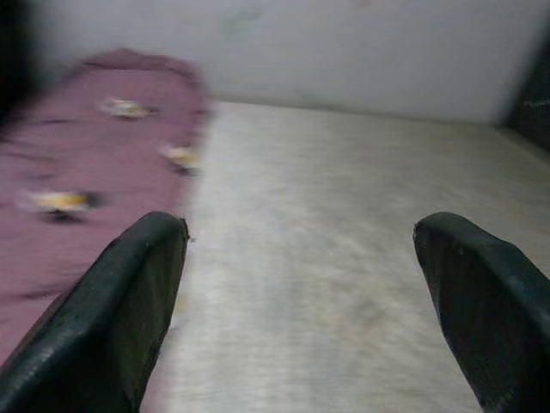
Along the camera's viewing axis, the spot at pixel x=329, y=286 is 24 inches out.
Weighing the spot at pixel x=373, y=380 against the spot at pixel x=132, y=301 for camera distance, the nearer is the spot at pixel x=132, y=301.
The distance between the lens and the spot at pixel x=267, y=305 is 22 inches.
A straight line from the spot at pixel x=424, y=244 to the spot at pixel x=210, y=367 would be 17 inches long.
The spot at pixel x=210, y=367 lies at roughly 18 inches from the camera.
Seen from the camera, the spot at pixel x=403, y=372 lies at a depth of 19 inches.
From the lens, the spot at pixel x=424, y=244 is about 4 inches away.
